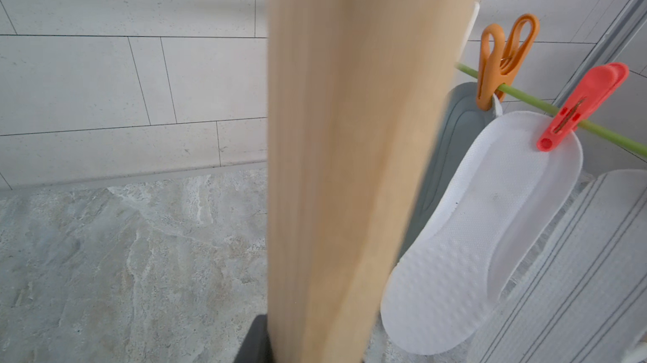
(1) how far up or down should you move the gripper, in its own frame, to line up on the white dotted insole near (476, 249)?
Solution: down 74 mm
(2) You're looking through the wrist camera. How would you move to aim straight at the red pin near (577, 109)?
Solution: right 167 mm / up 39 mm
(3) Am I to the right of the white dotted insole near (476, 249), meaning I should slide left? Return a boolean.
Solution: false
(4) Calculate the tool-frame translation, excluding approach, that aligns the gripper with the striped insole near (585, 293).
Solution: right 173 mm / down 54 mm
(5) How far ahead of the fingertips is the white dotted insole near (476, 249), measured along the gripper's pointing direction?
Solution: roughly 113 mm
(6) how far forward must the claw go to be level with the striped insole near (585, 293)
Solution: roughly 57 mm
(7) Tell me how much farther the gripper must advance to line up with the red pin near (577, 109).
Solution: roughly 103 mm
